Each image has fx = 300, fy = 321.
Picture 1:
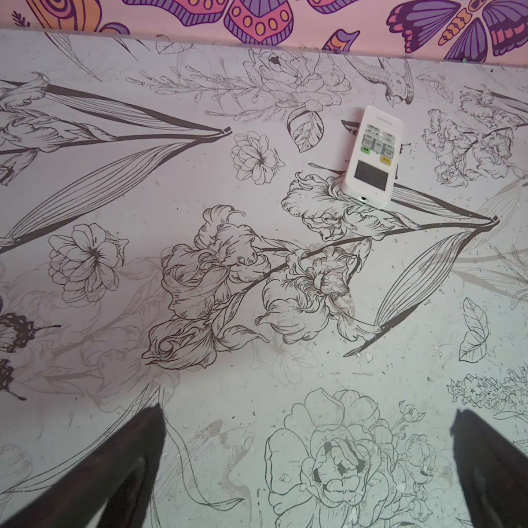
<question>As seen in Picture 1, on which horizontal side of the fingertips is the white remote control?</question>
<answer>right</answer>
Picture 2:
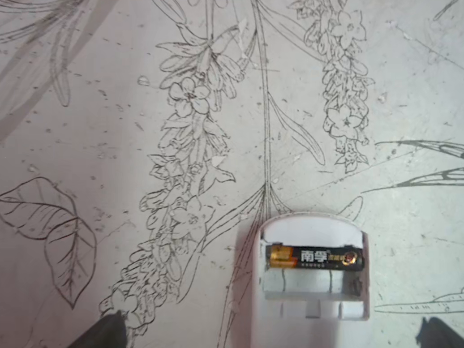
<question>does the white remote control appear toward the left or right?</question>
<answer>right</answer>
